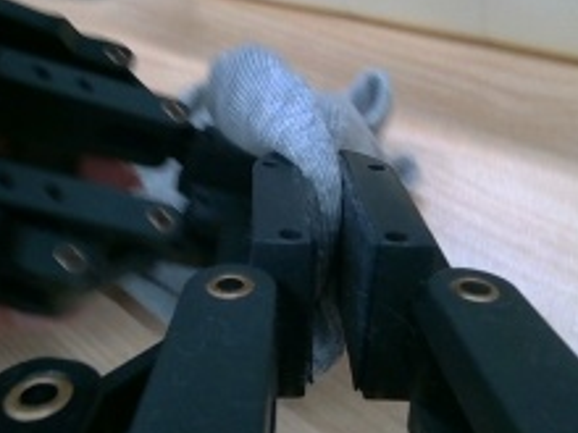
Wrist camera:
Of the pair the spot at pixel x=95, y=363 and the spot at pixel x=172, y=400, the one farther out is the spot at pixel x=95, y=363.
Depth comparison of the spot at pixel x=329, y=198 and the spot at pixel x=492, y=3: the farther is the spot at pixel x=492, y=3.
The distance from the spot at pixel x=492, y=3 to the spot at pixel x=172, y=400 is 174 millimetres.
